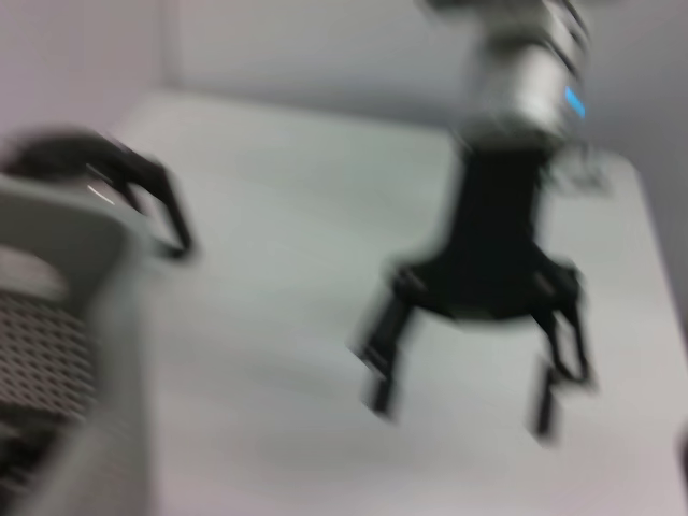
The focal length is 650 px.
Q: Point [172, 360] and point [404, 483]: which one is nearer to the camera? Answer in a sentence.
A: That would be point [404, 483].
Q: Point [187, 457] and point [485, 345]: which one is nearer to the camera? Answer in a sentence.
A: That would be point [187, 457].
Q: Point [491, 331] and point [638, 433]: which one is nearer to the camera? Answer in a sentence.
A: That would be point [638, 433].
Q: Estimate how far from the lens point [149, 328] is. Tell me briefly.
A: Approximately 0.501 meters.
